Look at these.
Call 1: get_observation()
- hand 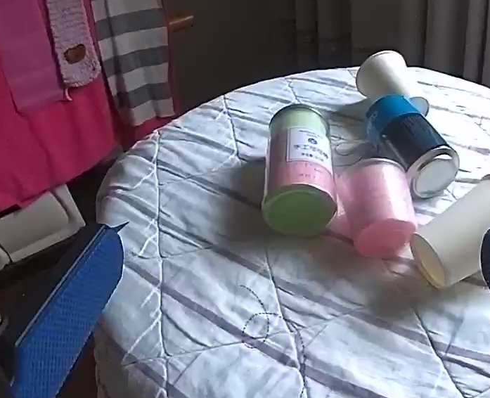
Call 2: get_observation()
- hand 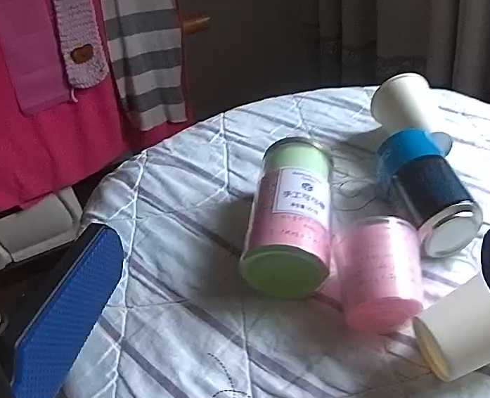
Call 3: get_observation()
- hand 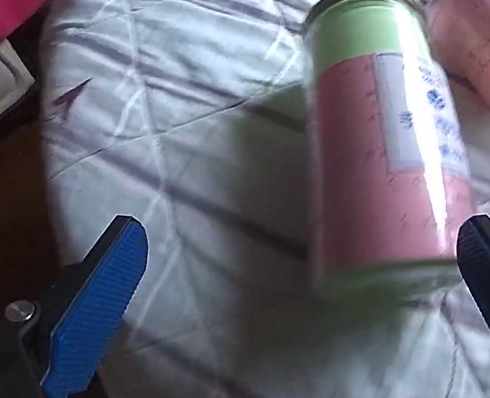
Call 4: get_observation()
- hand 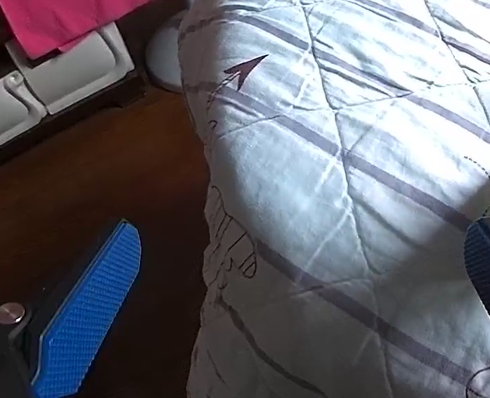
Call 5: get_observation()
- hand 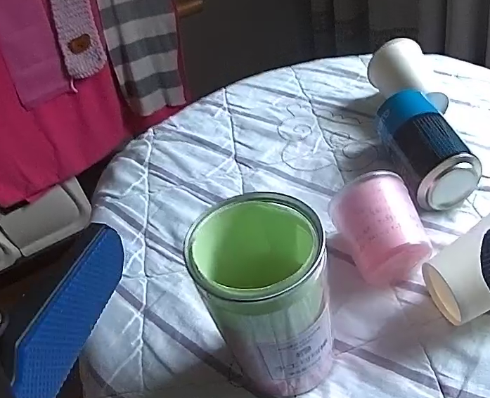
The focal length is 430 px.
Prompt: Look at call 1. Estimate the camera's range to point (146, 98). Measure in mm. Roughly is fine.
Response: 1182

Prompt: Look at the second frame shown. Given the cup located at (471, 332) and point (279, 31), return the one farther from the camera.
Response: point (279, 31)

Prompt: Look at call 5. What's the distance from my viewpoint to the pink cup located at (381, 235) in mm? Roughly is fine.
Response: 290

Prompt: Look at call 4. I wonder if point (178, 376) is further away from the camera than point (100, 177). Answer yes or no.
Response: no

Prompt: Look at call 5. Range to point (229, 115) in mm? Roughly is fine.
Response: 516

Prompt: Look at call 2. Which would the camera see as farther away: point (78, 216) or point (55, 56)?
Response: point (78, 216)

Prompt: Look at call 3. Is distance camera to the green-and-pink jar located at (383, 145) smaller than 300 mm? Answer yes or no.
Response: yes

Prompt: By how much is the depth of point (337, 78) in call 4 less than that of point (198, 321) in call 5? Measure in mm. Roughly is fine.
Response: 60

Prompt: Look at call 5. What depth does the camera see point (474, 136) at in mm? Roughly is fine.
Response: 403

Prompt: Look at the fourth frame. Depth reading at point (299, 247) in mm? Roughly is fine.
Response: 217

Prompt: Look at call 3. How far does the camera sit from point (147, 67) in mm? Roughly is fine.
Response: 250

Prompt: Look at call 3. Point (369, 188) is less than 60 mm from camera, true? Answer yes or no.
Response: no

